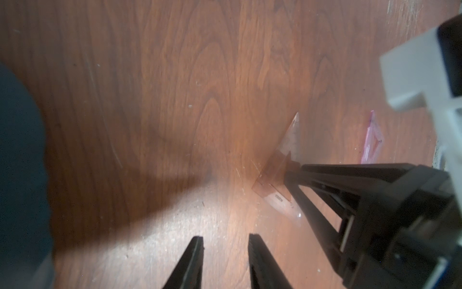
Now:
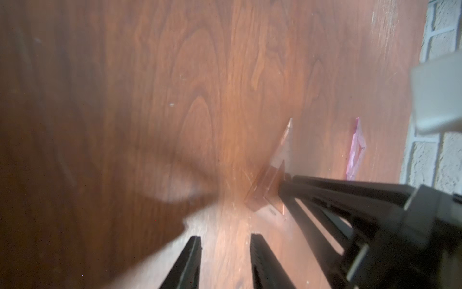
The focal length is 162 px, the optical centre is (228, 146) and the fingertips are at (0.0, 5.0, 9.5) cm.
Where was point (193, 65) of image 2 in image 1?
[206, 73]
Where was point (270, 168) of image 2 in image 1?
[276, 158]
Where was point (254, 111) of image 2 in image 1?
[261, 107]
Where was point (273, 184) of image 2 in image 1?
[279, 174]
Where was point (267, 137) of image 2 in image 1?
[273, 130]
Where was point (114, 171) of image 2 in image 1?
[148, 158]
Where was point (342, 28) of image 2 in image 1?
[351, 22]
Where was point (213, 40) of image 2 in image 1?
[223, 50]
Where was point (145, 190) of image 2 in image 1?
[170, 174]
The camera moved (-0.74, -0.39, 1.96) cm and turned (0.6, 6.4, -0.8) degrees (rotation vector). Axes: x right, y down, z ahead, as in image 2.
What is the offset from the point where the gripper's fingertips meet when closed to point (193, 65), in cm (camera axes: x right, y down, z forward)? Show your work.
Same point in image 1: (206, 73)
Lens distortion: small
Corrected for the turn = (206, 73) rotated by (-0.6, -6.4, 0.8) degrees = (188, 73)
Shift in y = 73 - 65 = 8 px, too small to triangulate
Depth ~ 9.9 cm
Right of the camera ~ -2.2 cm
Down from the camera ~ -4.6 cm
From the fingertips = (right, down, depth) - fingertips = (-2.2, -4.6, 9.9) - (0.0, 5.0, 9.5) = (-2.2, -9.6, 0.4) cm
Between the fingers? no
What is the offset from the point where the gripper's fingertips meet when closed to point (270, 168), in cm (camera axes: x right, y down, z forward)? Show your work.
Same point in image 1: (276, 158)
Lens distortion: small
Corrected for the turn = (276, 158) rotated by (-0.6, -6.4, 0.8) degrees = (257, 160)
Shift in x = 257 - 270 = -13 px
Pixels from centre = 257 - 228 = 29 px
Depth = (focal length * move right - pixels from centre * move ahead) / shift = (162 * (-0.74) - 29 * 1.96) / (-13) = (-119.88 - 56.84) / (-13) = -176.72 / (-13) = 13.6 cm
Right of the camera ~ 3.6 cm
Down from the camera ~ 1.7 cm
From the fingertips = (right, down, depth) - fingertips = (3.6, 1.7, 13.6) - (0.0, 5.0, 9.5) = (3.6, -3.3, 4.1) cm
Between the fingers? no
